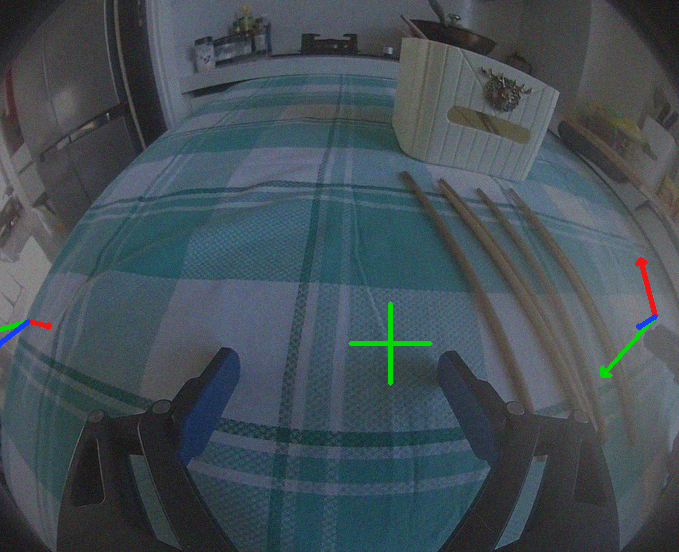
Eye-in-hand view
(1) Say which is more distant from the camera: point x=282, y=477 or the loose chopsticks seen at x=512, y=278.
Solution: loose chopsticks seen at x=512, y=278
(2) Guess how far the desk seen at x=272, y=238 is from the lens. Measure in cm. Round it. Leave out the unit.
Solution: 16
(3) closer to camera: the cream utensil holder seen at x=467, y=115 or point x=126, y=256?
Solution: point x=126, y=256
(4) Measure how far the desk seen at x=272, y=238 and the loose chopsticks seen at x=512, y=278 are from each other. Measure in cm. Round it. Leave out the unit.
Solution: 16
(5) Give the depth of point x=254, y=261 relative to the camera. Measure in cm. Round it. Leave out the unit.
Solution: 15
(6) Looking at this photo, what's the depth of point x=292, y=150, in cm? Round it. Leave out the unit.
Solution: 24
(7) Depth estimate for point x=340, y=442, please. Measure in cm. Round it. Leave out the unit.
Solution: 9
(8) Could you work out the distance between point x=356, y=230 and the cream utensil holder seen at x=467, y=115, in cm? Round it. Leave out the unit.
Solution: 16
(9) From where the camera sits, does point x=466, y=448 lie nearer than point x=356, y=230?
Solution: yes
